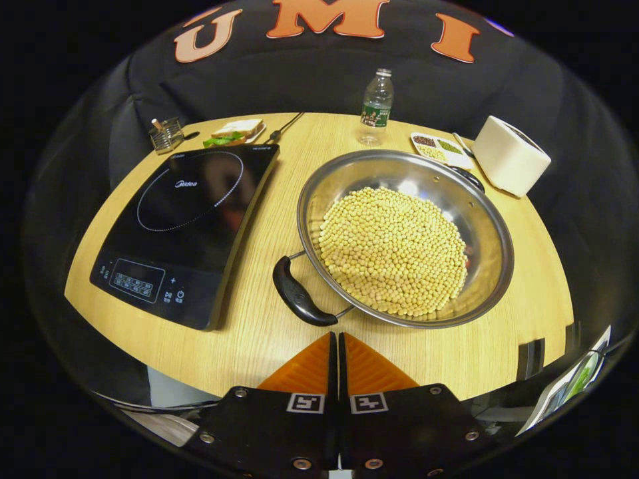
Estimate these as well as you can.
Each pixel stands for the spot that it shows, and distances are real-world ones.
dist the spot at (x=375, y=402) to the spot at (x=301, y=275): 7.7 inches
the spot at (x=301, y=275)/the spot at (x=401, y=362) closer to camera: the spot at (x=401, y=362)
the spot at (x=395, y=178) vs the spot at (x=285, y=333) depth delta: 3.6 inches
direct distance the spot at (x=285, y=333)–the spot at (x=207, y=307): 3.4 inches
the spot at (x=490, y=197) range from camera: 13.4 inches
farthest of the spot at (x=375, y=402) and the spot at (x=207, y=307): the spot at (x=207, y=307)
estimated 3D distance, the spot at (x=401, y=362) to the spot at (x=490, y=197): 16.3 inches
